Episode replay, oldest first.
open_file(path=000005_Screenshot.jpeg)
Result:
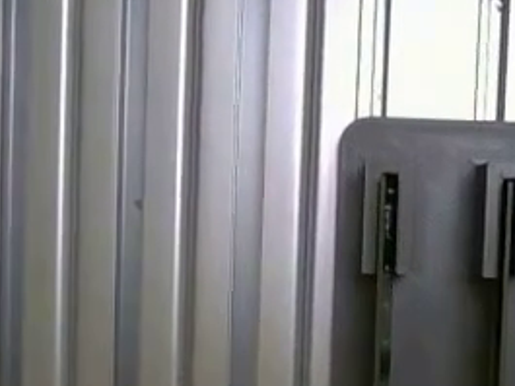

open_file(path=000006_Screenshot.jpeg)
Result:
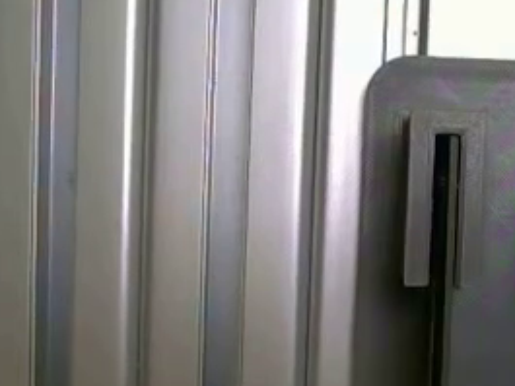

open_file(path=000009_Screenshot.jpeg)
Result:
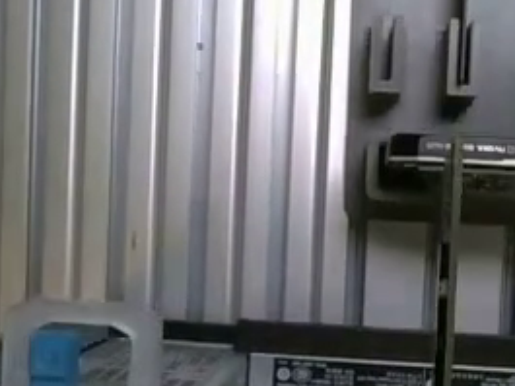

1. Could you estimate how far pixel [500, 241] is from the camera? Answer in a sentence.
From the lens, pixel [500, 241] is about 37.3 cm away.
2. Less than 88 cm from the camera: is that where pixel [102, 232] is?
yes
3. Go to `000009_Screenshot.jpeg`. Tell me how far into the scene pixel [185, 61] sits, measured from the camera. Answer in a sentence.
The estimated depth of pixel [185, 61] from the camera is 39.1 cm.
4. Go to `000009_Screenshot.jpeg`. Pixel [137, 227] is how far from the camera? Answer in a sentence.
Seen from the camera, pixel [137, 227] lies at a depth of 38.9 cm.
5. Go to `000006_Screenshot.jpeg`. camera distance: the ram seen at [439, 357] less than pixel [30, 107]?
yes
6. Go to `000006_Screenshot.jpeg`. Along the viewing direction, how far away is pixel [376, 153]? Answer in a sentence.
Looking through the camera, pixel [376, 153] is about 17.1 cm away.
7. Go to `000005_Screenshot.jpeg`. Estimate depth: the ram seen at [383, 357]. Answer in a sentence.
The range from the camera to the ram seen at [383, 357] is 23.7 cm.
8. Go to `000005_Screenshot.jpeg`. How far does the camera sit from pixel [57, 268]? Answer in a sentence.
The depth of pixel [57, 268] is 27.1 cm.
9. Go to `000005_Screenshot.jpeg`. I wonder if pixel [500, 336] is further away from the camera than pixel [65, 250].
no
